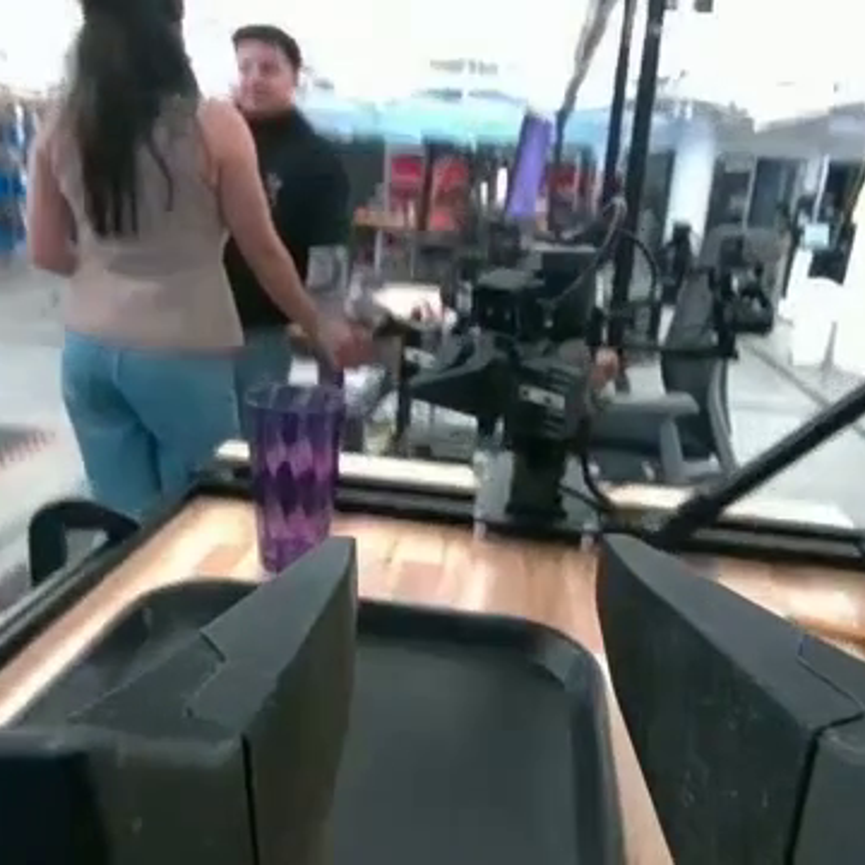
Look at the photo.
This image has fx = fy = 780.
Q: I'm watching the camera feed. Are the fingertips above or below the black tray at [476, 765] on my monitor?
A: Above
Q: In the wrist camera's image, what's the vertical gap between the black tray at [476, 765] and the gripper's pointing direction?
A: Down: 11.6 inches
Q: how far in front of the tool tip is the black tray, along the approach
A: 11.1 inches
